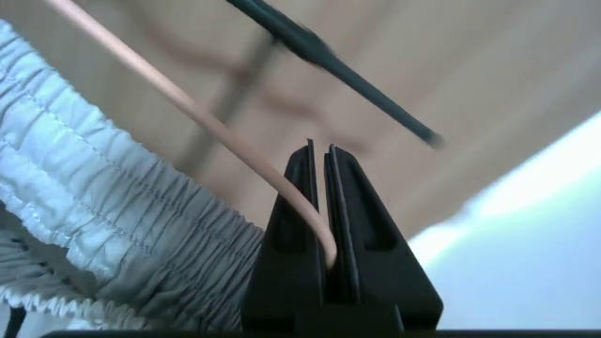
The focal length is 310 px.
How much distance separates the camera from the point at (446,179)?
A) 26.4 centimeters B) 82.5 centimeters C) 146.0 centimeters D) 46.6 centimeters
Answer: B
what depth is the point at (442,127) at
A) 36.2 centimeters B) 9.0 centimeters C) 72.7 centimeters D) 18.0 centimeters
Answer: C
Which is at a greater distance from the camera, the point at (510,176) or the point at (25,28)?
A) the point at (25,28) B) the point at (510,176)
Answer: B
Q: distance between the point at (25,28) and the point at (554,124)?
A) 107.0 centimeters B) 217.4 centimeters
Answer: A
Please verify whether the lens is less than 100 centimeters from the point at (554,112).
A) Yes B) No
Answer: A
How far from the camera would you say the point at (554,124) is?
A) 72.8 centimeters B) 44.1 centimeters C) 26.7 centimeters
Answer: A
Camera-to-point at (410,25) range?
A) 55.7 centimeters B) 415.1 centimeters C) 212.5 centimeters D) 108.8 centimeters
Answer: A
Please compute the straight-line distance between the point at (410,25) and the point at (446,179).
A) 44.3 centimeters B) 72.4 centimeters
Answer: A
